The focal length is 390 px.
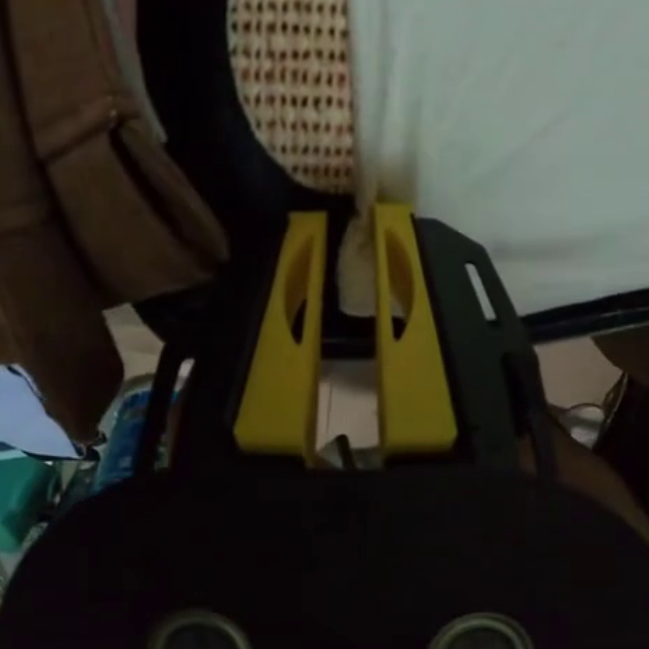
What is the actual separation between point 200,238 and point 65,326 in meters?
0.05

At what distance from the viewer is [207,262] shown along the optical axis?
126mm

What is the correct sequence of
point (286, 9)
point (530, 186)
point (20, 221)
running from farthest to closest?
point (530, 186)
point (286, 9)
point (20, 221)

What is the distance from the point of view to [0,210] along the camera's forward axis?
0.07m

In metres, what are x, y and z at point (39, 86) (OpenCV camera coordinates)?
(-0.072, -0.051, 0.068)

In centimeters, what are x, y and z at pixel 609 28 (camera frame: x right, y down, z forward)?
(17.0, -15.9, 14.3)

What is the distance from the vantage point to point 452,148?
0.18 meters

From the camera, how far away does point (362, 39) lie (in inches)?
5.74

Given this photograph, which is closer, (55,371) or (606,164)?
(55,371)

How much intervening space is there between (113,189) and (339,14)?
0.13m

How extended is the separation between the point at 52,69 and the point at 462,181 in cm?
18.6

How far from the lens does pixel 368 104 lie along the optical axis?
0.16m

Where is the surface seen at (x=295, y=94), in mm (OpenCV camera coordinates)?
(-15, -104, 158)

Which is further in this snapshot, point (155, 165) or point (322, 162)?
point (322, 162)

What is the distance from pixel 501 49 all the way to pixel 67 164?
198 mm

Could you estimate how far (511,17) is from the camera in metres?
0.14

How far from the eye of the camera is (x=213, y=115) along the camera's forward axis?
0.16m

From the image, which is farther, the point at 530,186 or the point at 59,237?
the point at 530,186

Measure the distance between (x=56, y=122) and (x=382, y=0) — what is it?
0.15 meters

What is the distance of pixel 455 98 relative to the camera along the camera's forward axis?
0.16 metres

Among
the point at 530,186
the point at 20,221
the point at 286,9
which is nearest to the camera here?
the point at 20,221

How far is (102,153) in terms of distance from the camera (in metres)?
0.08

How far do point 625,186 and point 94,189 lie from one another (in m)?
0.28
